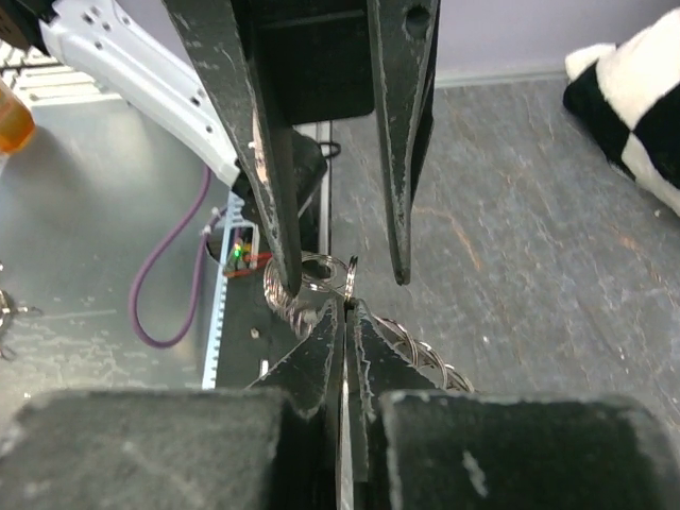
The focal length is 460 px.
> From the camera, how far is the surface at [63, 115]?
69.3 centimetres, roughly.
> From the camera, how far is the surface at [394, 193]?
14.5 centimetres, roughly.
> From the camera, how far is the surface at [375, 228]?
54.1 centimetres, roughly.
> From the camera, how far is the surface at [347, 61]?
16.8 centimetres, roughly.
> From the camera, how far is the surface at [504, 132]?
59.0 centimetres, roughly.
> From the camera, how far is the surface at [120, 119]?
67.4 centimetres, roughly.
